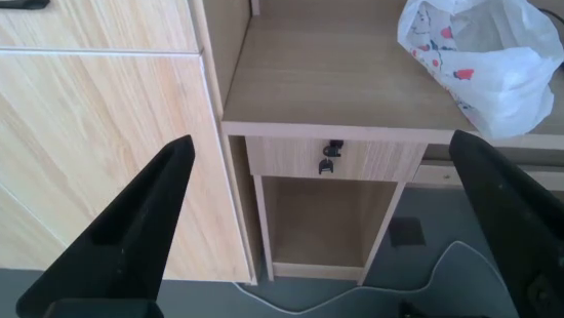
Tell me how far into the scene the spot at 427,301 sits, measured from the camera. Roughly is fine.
970 millimeters

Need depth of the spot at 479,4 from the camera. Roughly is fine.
610 millimeters

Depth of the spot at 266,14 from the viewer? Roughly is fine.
691 millimeters

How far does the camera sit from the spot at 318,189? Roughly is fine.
1091 millimeters

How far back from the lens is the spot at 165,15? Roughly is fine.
380 millimeters

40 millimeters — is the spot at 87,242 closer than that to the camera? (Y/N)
N

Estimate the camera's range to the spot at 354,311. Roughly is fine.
965 millimeters

